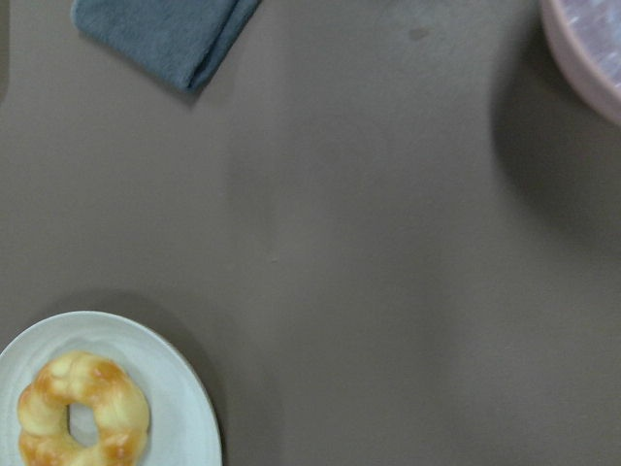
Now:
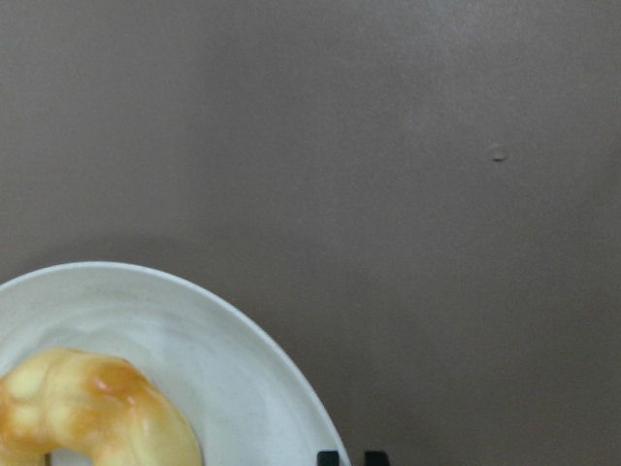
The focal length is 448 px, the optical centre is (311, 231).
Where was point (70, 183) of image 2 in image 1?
[62, 263]
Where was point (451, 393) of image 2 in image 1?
[242, 382]
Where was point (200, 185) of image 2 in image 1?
[129, 270]
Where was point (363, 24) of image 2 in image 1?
[211, 193]
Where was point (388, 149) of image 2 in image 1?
[220, 259]
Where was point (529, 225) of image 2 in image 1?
[282, 303]
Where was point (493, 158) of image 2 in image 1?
[268, 268]
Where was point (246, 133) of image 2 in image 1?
[152, 244]
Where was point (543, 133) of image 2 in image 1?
[291, 258]
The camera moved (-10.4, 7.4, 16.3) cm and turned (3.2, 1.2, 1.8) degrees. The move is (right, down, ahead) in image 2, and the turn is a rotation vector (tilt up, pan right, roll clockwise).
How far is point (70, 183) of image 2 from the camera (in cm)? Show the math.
Same point in image 1: (62, 263)
Lens distortion: small
With the camera's turn undone = (62, 263) rotated by (-3.2, -1.2, -1.8) degrees = (50, 297)
Shift in y = 297 - 183 = 114 px
Pixels from centre = 297 - 231 = 66 px
Depth = (focal length * move down - pixels from centre * move ahead) / shift = (448 * 7.4 - 66 * 16.3) / 114 = (3315.2 - 1075.8) / 114 = 2239.4 / 114 = 19.6 cm
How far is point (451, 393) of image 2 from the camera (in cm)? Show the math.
Same point in image 1: (242, 382)
Lens distortion: small
With the camera's turn undone = (242, 382) rotated by (-3.2, -1.2, -1.8) degrees = (236, 413)
Shift in x = 236 - 451 = -215 px
Pixels from centre = 236 - 311 = -75 px
Depth = (focal length * move right - pixels from centre * move ahead) / shift = (448 * (-10.4) - (-75) * 16.3) / (-215) = (-4659.2 - (-1222.5)) / (-215) = -3436.7 / (-215) = 16.0 cm
